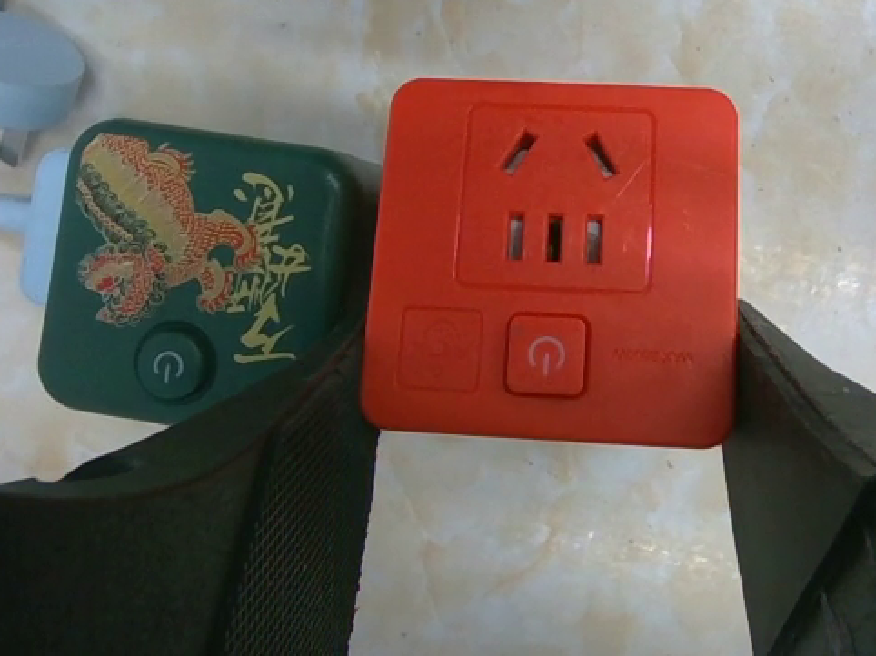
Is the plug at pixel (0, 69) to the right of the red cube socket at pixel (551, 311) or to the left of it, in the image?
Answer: left
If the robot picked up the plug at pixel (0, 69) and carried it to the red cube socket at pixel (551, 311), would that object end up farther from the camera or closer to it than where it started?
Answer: closer
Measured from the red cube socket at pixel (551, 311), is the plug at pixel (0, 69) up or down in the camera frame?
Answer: up
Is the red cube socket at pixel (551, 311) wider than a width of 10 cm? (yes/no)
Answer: no
